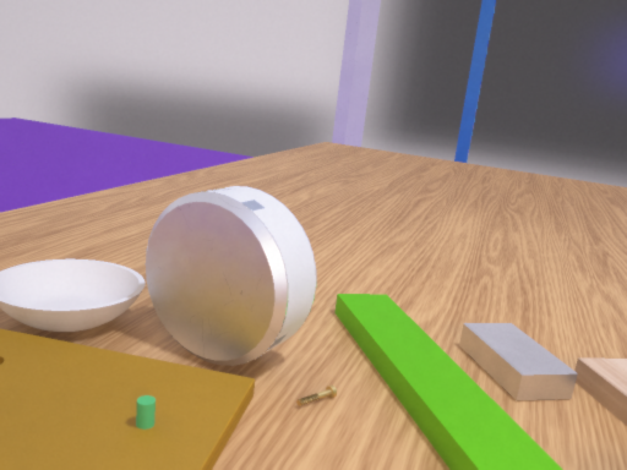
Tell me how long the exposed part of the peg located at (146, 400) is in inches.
0.4 in.

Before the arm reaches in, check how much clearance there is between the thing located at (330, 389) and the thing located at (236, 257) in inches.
1.1 in.

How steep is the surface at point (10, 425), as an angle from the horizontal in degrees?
0 degrees.

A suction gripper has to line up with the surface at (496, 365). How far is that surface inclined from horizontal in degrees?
90 degrees.

